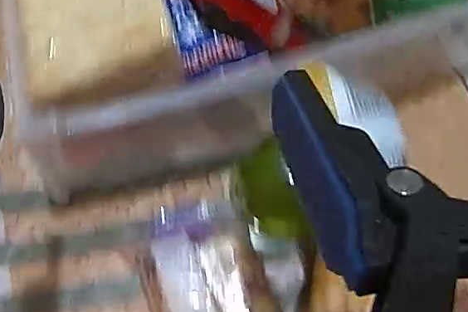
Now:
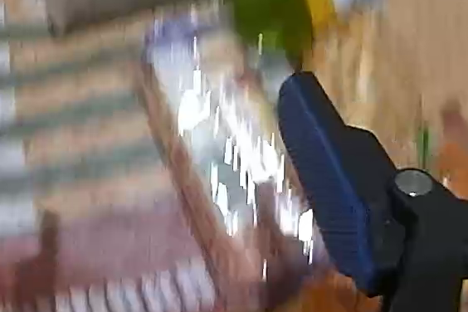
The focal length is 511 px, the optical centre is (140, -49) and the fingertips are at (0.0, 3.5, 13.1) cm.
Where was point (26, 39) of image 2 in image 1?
[23, 210]
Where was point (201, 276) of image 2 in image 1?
out of view
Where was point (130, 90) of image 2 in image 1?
[132, 276]
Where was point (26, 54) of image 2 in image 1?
[23, 225]
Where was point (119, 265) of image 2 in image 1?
out of view
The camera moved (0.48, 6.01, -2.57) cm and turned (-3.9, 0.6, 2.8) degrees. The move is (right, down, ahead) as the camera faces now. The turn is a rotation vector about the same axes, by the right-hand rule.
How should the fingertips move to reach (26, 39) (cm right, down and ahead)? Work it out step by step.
Match in image 1: (23, 210)
Lens distortion: too large to triangulate
Depth ≈ 23.2 cm
Right of the camera ≈ -5.3 cm
Down from the camera ≈ 4.1 cm
From the fingertips = (right, down, depth) − fingertips = (-5.3, 4.1, 23.2) − (0.0, 3.5, 13.1) = (-5.3, 0.6, 10.1) cm
If I closed now, would that point be between the fingertips? no
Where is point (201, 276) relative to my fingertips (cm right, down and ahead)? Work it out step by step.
Match in image 1: out of view, so can't triangulate
Depth ≈ 15.5 cm
Right of the camera ≈ 2.2 cm
Down from the camera ≈ 11.7 cm
From the fingertips = (right, down, depth) − fingertips = (2.2, 11.7, 15.5) − (0.0, 3.5, 13.1) = (2.2, 8.2, 2.4) cm
If I closed now, would that point be between the fingertips? no
